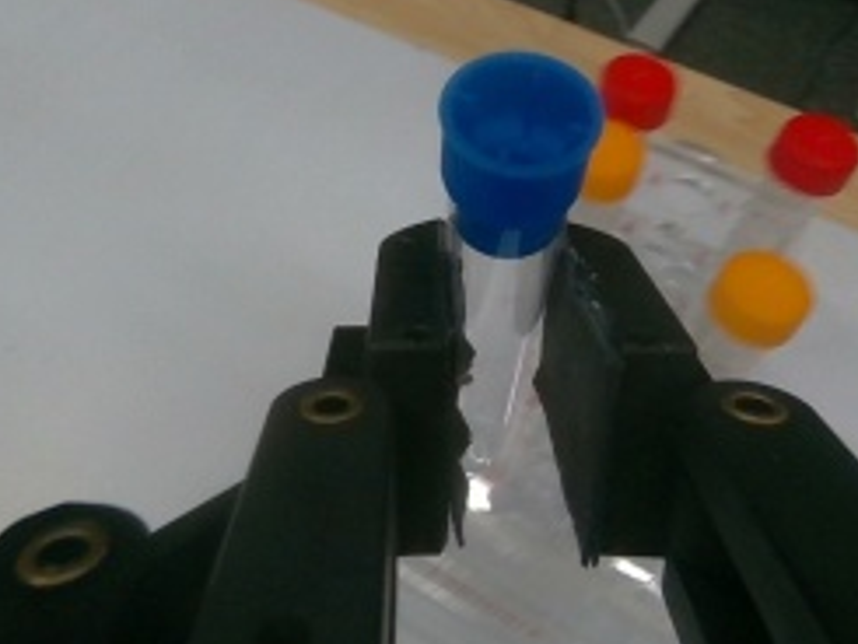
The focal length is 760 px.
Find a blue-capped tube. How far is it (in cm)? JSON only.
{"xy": [520, 103], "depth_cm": 6.7}
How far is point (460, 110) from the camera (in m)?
0.067
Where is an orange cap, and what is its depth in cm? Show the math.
Position in the image: (761, 299)
Edges: (734, 338), (786, 259)
Size in the image = sqrt((786 - 734)**2 + (338 - 259)**2) = 95 px
Physical size ~ 2.2 cm
Distance from the camera = focal length * physical size / size in the image = 760 * 2.2 / 95 = 17.6 cm
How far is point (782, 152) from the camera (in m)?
0.194
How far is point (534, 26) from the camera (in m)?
0.463
